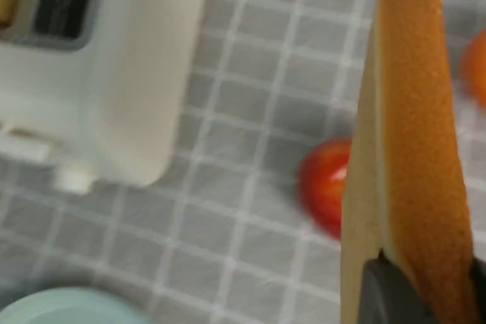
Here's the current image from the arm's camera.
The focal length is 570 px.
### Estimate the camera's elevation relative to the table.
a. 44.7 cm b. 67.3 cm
a. 44.7 cm

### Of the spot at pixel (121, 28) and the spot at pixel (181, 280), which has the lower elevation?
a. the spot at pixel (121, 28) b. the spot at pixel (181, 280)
b. the spot at pixel (181, 280)

